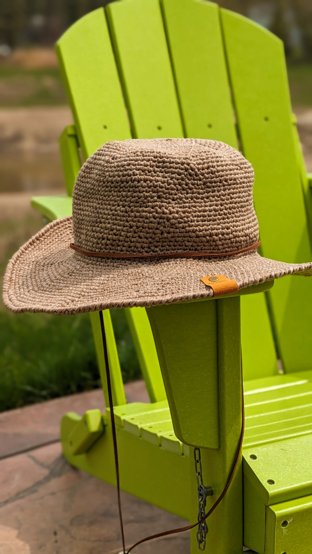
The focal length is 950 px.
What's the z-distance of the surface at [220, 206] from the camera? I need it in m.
0.938 m.
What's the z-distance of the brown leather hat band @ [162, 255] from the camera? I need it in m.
0.928 m.
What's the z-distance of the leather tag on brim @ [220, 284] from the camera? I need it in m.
0.875 m.
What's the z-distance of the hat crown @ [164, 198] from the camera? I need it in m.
0.916 m.
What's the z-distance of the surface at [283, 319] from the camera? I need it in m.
1.367 m.
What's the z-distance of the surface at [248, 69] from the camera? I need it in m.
1.382 m.
